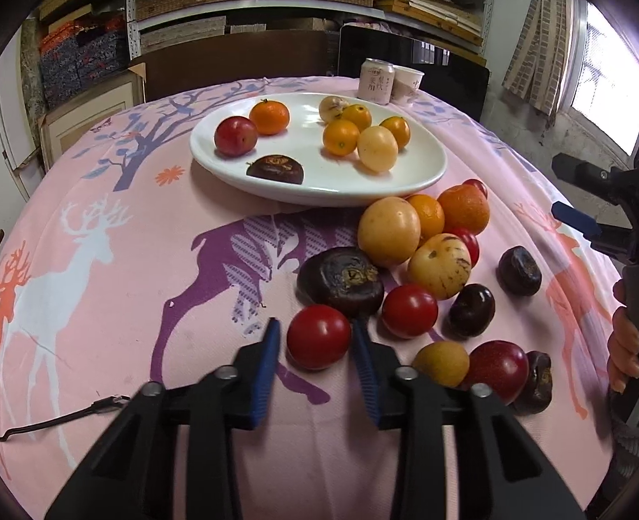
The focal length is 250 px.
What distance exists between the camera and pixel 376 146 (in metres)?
0.196

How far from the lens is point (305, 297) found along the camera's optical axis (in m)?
0.144

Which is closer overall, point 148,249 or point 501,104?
point 148,249

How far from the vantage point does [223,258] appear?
156mm

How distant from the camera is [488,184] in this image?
254mm

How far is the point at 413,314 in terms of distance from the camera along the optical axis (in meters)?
0.117

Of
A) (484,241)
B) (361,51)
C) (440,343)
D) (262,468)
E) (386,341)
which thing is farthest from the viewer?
(361,51)

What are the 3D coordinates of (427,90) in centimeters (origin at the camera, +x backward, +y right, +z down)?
(-125.4, 70.0, -109.6)

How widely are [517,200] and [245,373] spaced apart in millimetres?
329

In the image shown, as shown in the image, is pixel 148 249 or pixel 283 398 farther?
pixel 148 249

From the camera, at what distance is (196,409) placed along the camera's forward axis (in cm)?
5.8

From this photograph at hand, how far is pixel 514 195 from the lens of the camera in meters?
0.239

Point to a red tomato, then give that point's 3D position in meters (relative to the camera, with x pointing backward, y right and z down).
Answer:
(318, 336), at (-0.107, 0.000, 0.033)

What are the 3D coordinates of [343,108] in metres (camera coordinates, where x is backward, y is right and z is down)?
(-0.270, 0.030, -0.186)

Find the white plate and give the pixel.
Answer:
(426, 177)

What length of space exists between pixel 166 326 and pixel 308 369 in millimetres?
83

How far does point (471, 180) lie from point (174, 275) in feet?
0.885

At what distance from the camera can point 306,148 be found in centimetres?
24.2

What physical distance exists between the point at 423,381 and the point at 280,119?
26.7cm
